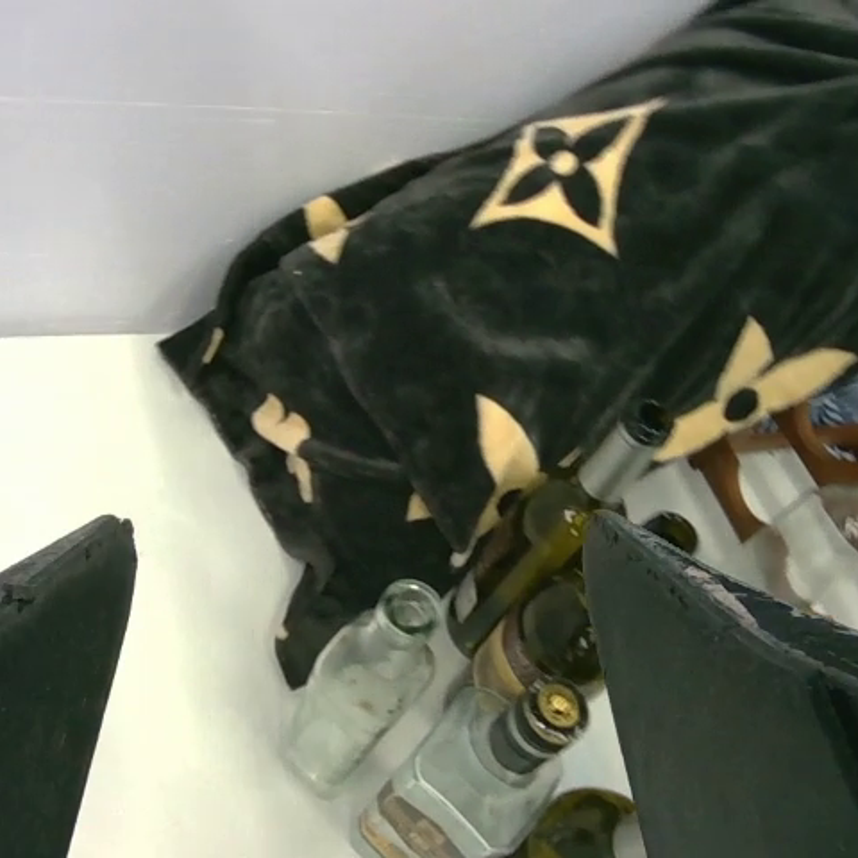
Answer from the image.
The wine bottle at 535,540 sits 38 centimeters from the gripper's fingertips.
